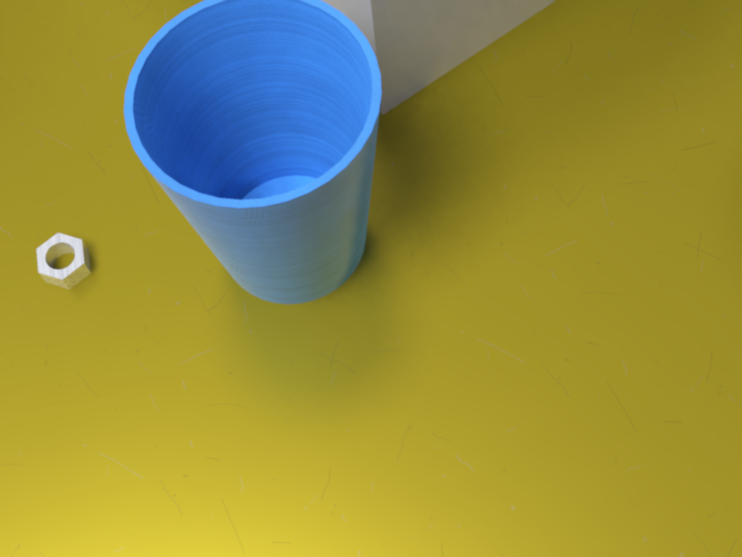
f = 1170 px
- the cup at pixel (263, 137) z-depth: 476 mm
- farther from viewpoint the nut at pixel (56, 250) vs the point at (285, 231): the nut at pixel (56, 250)
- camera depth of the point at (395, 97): 510 mm
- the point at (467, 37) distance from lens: 509 mm
